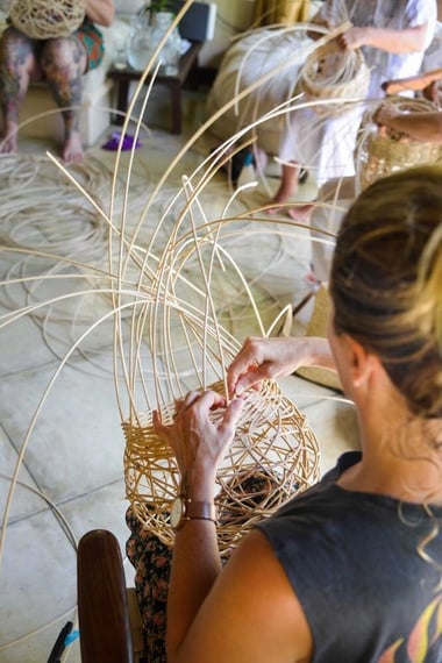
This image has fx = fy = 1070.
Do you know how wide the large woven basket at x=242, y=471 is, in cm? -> About 29.0cm.
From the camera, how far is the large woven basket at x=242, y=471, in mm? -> Roughly 1612mm from the viewpoint.
